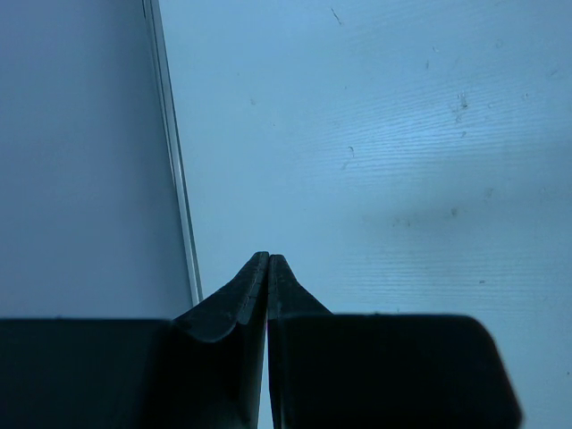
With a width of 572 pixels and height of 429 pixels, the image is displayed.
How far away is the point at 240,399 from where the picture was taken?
6.6 centimetres

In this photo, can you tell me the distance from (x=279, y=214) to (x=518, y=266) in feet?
0.703

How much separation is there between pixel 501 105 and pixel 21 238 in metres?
0.410

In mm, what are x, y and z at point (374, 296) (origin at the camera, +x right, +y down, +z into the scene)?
(87, 72, 331)

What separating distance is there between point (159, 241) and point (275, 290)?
1.219ft

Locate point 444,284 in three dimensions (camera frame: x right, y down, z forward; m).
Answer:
(0.141, 0.056, 0.303)

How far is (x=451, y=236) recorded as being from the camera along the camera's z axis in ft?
0.967

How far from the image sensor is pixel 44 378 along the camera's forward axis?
0.031 m

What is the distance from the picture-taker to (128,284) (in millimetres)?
394

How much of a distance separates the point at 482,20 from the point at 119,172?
37.4cm

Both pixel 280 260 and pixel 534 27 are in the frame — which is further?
pixel 534 27

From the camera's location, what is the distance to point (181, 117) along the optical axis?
1.285 feet

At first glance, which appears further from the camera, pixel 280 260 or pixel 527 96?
pixel 527 96

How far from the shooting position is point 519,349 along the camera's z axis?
11.26 inches

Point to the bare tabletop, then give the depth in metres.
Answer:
(402, 134), 0.298 metres

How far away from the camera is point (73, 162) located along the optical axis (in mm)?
347

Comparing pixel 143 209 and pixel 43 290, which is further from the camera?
pixel 143 209

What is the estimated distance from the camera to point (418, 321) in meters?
0.034
